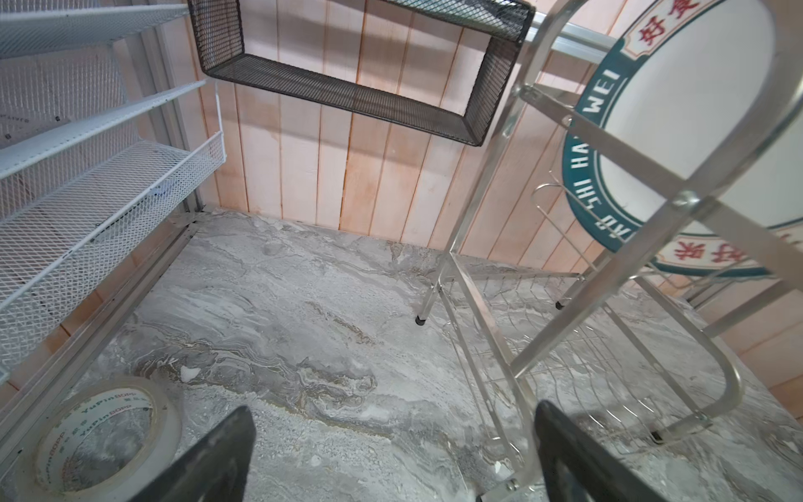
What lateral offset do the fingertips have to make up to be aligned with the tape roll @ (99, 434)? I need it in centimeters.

Roughly 29.0 cm to the left for the tape roll @ (99, 434).

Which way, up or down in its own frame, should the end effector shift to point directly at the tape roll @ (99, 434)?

To aim directly at the tape roll @ (99, 434), the end effector must shift, in its own frame, down.

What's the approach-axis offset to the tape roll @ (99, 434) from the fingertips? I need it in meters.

Something like 0.119 m.

